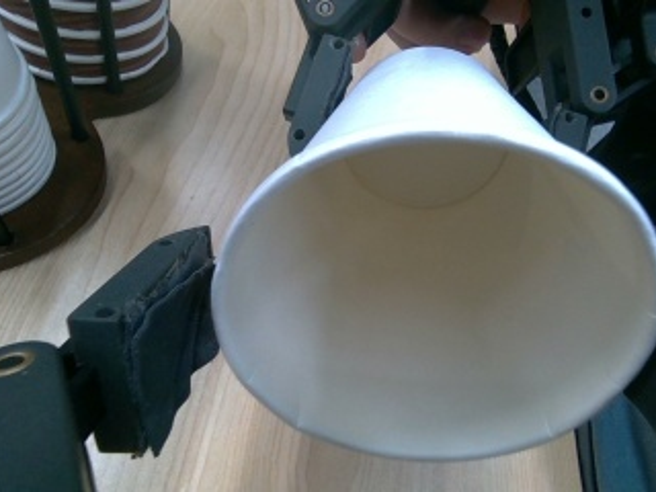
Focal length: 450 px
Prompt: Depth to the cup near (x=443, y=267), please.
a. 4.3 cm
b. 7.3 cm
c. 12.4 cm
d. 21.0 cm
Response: c

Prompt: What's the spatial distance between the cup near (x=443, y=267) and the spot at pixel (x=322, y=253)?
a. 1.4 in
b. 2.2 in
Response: a

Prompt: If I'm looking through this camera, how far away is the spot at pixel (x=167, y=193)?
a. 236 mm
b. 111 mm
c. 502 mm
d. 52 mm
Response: a

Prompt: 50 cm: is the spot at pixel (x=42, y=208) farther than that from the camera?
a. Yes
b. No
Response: b

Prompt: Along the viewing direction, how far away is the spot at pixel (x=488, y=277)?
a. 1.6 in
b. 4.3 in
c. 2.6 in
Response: b

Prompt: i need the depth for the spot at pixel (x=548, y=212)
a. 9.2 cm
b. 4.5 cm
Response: a

